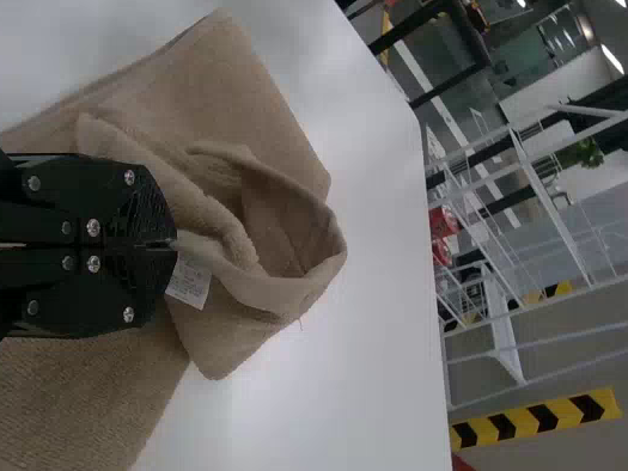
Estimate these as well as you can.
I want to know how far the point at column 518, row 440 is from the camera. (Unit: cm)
Around 213 centimetres.
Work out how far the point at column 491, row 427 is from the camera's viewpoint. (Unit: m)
Around 2.17 metres.
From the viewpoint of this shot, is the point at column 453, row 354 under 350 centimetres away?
Yes.
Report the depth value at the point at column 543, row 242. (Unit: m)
Around 2.50 metres.
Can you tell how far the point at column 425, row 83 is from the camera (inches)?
Around 223 inches.
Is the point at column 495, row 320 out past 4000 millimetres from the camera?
No.
